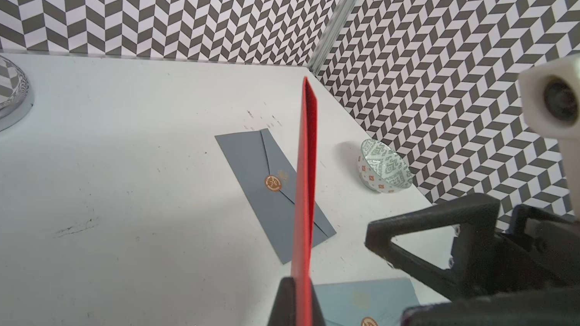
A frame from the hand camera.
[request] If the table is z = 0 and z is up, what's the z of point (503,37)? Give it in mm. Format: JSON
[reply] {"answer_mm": 311}
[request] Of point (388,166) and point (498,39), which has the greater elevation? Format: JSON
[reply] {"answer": "point (498,39)"}
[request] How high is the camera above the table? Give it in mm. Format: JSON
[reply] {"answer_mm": 310}
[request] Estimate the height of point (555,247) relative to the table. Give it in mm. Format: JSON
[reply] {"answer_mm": 259}
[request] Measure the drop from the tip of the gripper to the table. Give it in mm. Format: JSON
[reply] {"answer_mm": 218}
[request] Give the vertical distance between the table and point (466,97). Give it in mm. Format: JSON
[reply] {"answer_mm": 191}
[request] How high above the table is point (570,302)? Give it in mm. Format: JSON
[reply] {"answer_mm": 266}
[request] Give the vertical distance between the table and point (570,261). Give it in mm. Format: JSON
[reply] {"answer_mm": 261}
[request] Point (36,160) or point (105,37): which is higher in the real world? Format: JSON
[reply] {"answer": "point (105,37)"}
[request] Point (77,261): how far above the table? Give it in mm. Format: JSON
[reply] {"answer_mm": 0}
